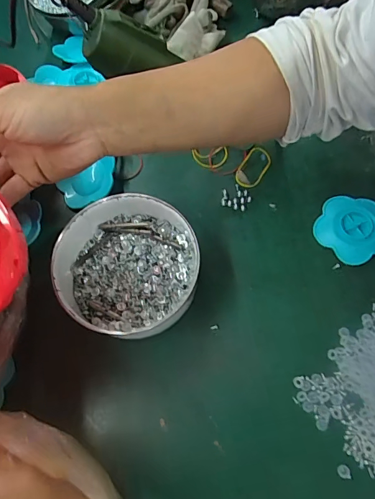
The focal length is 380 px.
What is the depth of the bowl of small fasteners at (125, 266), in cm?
38.9
